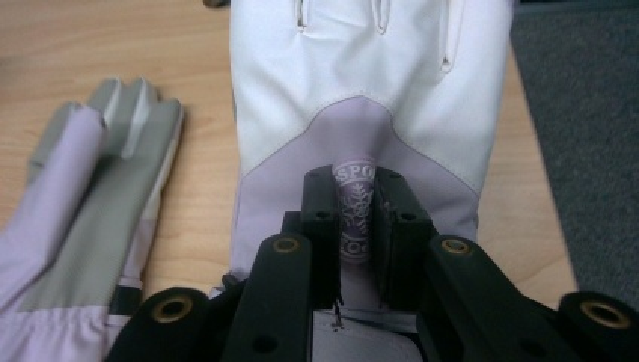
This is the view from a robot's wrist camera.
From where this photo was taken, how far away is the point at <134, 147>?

232 mm

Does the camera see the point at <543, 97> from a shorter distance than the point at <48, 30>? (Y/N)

N

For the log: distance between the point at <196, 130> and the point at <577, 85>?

1059 mm

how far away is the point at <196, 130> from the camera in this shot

257 mm

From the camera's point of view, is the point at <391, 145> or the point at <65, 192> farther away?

The point at <65, 192>

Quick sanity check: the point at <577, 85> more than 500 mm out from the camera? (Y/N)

Y

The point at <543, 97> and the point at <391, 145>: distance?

1020 mm

